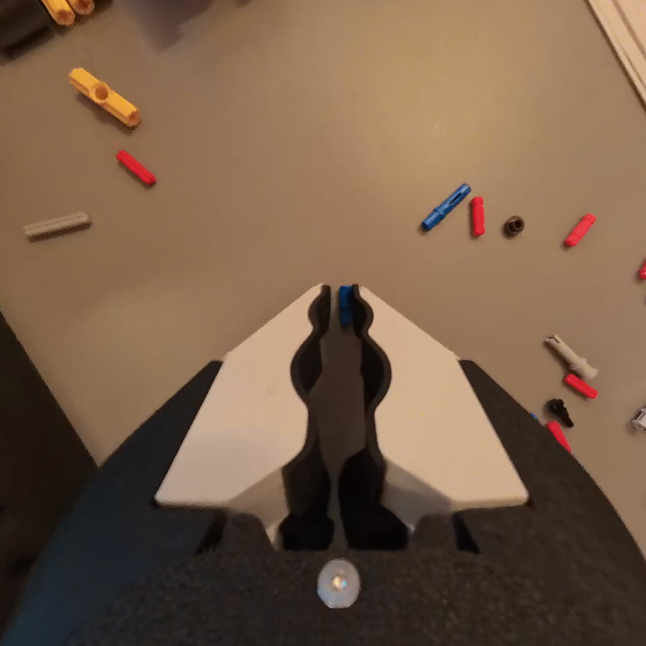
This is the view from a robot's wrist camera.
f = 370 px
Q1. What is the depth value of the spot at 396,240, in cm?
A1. Around 15.3 centimeters

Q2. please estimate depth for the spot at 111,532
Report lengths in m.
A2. Around 0.061 meters

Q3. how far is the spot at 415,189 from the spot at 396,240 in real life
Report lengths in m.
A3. Around 0.022 meters

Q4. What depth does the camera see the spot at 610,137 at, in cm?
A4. Around 15.1 centimeters

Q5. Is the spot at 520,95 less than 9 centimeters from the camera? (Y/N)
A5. N

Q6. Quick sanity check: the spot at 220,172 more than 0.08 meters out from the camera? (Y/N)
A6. Y

